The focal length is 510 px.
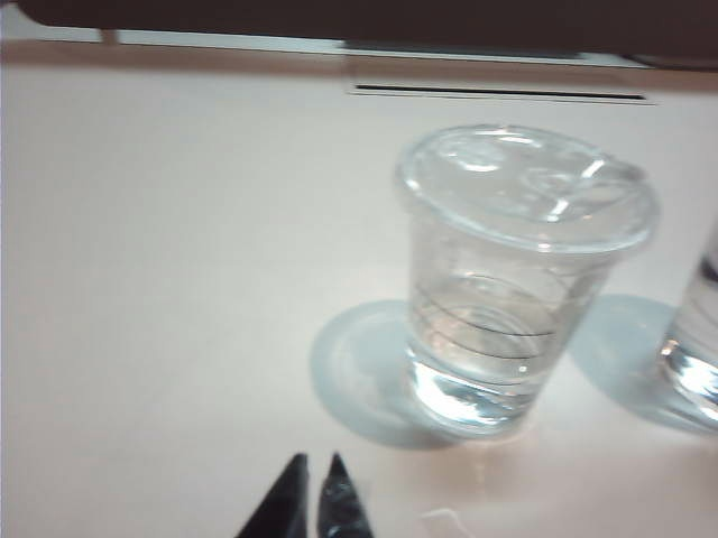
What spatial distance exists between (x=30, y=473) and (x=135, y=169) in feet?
0.908

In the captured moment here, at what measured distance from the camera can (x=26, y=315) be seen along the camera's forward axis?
0.290m

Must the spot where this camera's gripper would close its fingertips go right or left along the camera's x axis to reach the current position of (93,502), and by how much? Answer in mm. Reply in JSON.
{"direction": "left", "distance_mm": 104}

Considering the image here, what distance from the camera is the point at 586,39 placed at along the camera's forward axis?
740mm

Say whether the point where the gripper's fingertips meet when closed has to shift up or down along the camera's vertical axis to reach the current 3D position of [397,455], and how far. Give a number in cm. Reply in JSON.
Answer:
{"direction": "down", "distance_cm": 4.8}

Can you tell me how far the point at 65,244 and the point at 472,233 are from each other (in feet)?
0.973

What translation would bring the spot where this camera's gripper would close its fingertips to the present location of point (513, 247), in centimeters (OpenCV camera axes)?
(5.5, -4.5, 6.6)

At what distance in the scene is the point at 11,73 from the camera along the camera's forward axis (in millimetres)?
582

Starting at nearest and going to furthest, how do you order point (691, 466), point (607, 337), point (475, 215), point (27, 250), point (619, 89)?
point (475, 215) → point (691, 466) → point (607, 337) → point (27, 250) → point (619, 89)

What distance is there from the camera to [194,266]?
0.335 meters

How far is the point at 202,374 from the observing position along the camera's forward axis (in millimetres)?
265

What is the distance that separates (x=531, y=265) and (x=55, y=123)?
49.5cm

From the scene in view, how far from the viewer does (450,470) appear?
0.231 meters

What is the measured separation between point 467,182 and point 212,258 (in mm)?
212

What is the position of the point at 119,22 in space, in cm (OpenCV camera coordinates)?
(-33.1, -32.9, 68.0)

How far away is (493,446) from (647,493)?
0.069 metres

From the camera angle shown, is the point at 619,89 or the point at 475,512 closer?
the point at 475,512

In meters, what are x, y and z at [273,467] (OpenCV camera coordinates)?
(-0.042, 0.088, 0.227)

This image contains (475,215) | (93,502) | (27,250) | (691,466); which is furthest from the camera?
(27,250)

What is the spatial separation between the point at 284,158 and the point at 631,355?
32.2 centimetres

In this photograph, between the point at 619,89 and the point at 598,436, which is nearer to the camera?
the point at 598,436

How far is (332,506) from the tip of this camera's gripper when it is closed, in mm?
14

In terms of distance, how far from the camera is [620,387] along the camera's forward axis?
277mm

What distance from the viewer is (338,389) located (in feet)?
0.861

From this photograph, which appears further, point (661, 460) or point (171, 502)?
point (661, 460)

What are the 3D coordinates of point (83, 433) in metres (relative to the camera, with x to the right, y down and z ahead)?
(-0.131, 0.075, 0.235)

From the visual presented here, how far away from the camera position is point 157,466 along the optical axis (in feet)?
0.735
